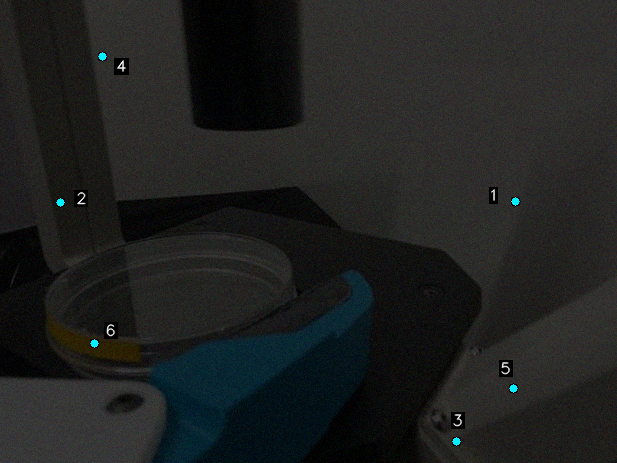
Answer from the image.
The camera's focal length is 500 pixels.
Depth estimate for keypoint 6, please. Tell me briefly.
The camera is 6.4 inches from keypoint 6.
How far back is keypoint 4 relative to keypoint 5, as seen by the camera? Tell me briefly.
That's about 33.1 inches.
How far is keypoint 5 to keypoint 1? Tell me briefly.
About 11.6 inches, straight-line.
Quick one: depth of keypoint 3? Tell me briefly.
That's 6.4 inches.
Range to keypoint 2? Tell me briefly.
I'd say 11.8 inches.
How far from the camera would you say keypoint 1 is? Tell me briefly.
It's roughly 16.4 inches from the lens.
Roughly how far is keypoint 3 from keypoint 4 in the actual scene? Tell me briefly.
The distance is about 40.8 inches.
